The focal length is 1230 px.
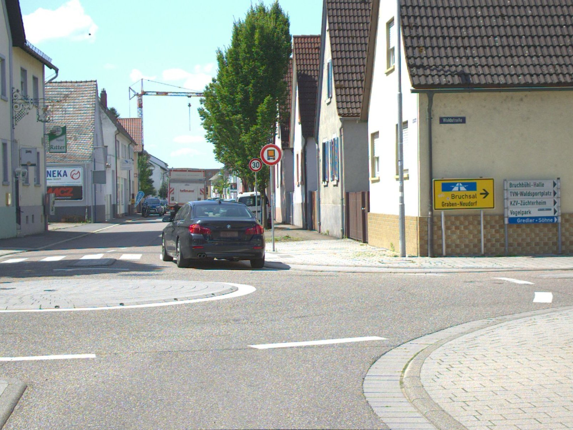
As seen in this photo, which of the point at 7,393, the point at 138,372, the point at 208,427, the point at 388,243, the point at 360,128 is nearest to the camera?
the point at 208,427

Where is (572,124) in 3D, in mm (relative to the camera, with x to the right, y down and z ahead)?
(6495, -2043, 27822)

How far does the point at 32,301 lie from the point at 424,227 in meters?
13.4

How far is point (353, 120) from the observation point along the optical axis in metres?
41.1

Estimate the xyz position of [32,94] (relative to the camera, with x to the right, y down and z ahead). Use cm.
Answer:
(-1089, -514, 5273)

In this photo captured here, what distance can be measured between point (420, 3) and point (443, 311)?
15319 mm

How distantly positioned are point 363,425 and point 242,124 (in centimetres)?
4799

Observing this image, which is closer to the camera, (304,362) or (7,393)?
(7,393)

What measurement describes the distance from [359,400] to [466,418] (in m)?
1.07

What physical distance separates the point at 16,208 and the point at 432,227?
993 inches

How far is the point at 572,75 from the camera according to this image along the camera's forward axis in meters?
27.7

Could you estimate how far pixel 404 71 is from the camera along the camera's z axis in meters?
31.0

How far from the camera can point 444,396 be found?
29.8 feet

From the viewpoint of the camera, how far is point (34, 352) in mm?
11578

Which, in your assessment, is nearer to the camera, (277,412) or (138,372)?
(277,412)

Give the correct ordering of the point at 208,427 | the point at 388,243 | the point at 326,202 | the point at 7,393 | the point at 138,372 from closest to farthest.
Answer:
the point at 208,427, the point at 7,393, the point at 138,372, the point at 388,243, the point at 326,202

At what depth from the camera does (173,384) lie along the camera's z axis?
31.9 ft

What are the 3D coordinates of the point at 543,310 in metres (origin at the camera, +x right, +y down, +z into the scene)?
(3.25, 1.19, 15.49)

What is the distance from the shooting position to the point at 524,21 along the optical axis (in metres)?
28.8

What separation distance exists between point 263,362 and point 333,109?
3696cm

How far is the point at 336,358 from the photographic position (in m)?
11.2

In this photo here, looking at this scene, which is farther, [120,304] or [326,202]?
[326,202]

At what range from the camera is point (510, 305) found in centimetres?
1603
